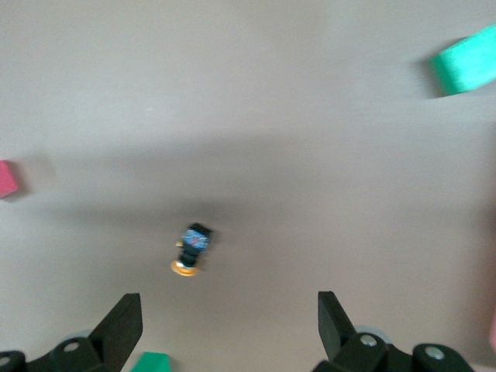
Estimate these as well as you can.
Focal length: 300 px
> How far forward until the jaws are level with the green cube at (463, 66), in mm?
158
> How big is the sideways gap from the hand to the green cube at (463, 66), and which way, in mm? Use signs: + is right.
+232
